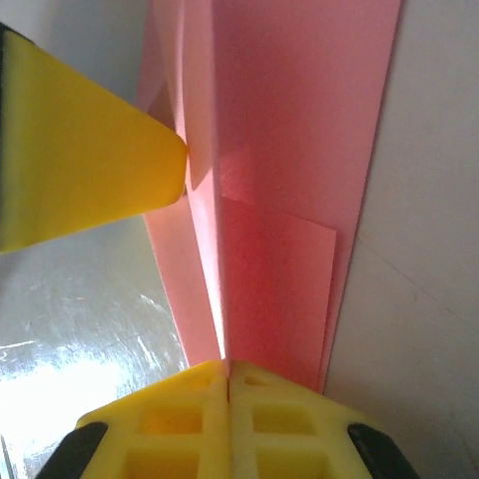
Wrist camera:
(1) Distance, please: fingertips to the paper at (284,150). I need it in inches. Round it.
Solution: Approx. 2 inches
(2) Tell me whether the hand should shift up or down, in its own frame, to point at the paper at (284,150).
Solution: Up
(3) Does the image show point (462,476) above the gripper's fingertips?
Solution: No
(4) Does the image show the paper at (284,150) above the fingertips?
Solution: Yes
